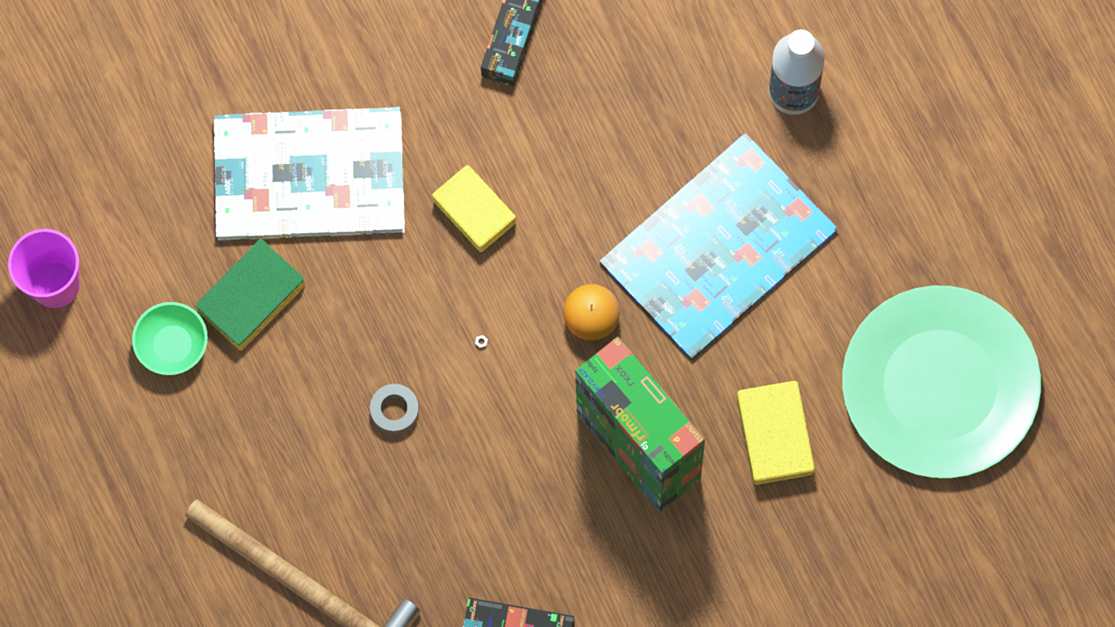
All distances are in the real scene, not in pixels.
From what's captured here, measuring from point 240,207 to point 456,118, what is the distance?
11.24 inches

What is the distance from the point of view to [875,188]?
4.555 metres

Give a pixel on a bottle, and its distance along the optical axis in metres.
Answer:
[796,72], 4.445 metres

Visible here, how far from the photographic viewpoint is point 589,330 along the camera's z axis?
4.463 meters

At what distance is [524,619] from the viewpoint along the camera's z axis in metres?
4.356

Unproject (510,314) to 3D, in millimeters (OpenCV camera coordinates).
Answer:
(-57, 1, 4521)

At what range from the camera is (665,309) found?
14.791 feet

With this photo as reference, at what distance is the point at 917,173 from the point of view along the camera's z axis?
4.559m

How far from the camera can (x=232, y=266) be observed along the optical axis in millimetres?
4510

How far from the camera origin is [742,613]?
14.514ft

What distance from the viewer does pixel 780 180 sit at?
14.921 feet

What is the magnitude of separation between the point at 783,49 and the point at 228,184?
2.272ft

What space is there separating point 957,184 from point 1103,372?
290 millimetres

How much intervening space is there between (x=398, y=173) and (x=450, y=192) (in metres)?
0.072

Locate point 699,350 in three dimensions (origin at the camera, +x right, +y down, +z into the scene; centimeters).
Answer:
(17.0, 4.4, 449.5)
